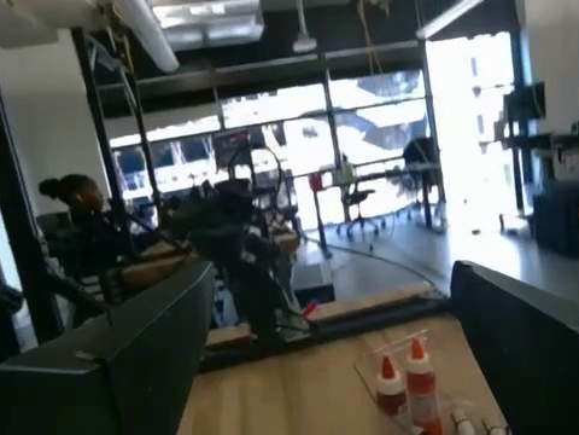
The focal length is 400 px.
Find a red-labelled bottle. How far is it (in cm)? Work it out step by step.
Location: (392, 393)
Edges: (377, 396), (405, 391)
Size in the image = sqrt((405 - 377)^2 + (396 - 391)^2) = 28 px
Actual size: about 3.2 cm
Depth = focal length * actual size / size in the image = 400 * 3.2 / 28 = 45.7 cm
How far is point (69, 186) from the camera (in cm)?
206.7
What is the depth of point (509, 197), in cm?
441.9
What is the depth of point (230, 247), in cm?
59.5
